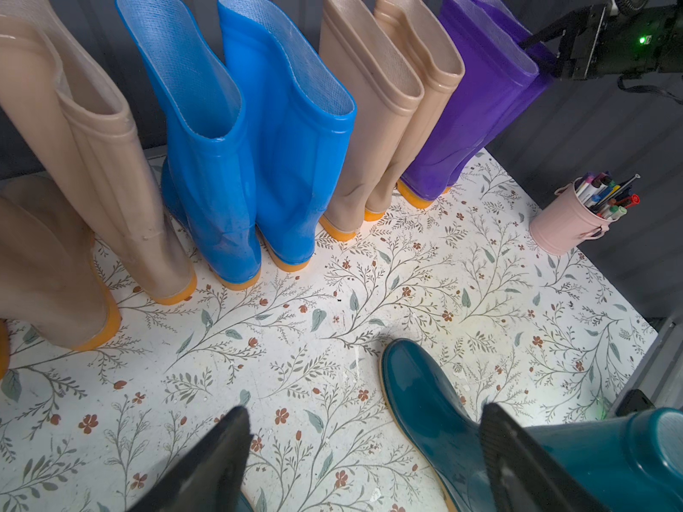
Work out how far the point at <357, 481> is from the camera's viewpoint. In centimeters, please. 33 cm
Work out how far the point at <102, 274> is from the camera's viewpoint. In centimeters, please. 40 cm
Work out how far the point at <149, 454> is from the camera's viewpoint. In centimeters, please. 32 cm
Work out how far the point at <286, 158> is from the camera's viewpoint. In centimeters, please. 27 cm
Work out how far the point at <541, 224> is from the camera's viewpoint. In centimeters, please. 55 cm
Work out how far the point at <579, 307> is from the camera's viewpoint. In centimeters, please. 50 cm
